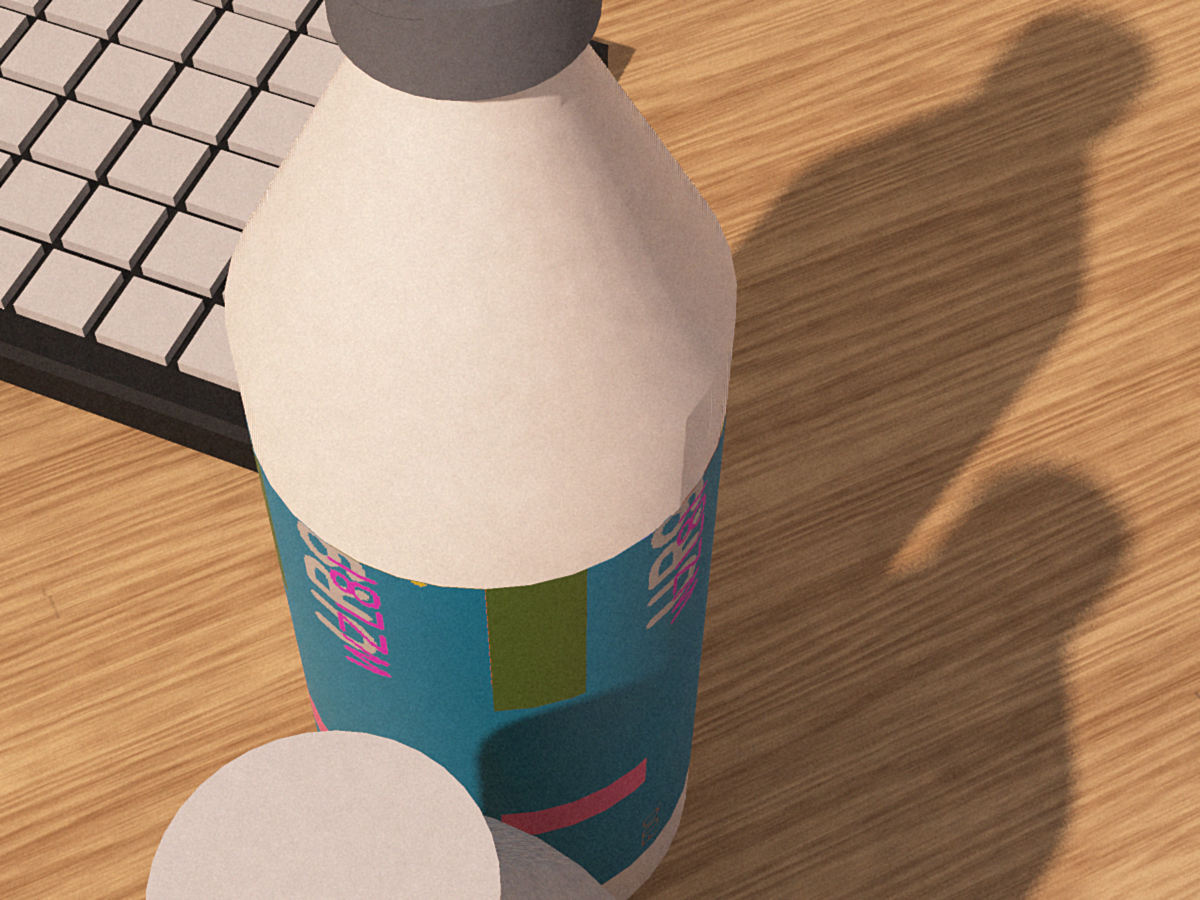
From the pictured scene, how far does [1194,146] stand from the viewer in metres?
0.475

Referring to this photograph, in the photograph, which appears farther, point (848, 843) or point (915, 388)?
point (915, 388)

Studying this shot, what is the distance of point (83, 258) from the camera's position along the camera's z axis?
1.429 feet

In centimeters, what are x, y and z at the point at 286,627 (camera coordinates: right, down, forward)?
(-6.1, 3.4, 40.2)

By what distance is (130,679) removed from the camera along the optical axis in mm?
396

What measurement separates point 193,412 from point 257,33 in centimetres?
10.3

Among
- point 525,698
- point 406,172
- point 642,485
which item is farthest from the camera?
point 525,698

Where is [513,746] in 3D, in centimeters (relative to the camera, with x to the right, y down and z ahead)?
(-1.3, 4.3, 30.3)

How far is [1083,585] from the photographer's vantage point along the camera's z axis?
40.9 cm

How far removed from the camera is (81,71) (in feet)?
1.524

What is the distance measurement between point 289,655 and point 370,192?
0.603ft

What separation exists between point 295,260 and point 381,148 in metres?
0.022

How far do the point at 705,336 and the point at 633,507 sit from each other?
2.4cm

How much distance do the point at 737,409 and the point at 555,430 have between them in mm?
191

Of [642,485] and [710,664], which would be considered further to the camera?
[710,664]

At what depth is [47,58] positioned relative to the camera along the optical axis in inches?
18.26

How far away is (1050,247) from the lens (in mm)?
458

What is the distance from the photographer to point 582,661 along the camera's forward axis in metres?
0.287

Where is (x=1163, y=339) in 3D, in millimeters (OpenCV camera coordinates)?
(121, -24, 444)

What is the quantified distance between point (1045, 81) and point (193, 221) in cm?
20.0

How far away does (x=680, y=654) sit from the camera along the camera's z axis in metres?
0.312

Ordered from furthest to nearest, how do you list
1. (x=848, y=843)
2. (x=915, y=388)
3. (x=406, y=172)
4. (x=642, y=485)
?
(x=915, y=388)
(x=848, y=843)
(x=642, y=485)
(x=406, y=172)
